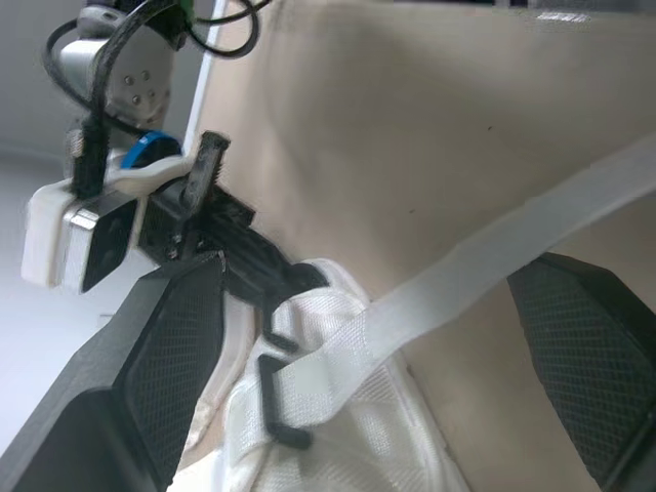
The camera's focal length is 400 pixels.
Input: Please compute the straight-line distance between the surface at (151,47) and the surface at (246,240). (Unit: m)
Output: approx. 0.140 m
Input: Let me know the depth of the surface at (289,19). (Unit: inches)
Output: approx. 14.6 in
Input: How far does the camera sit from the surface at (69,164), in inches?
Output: approx. 6.7 in
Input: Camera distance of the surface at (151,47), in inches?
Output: approx. 9.9 in
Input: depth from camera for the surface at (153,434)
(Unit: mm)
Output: approx. 63 mm
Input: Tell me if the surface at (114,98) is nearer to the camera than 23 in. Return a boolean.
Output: true
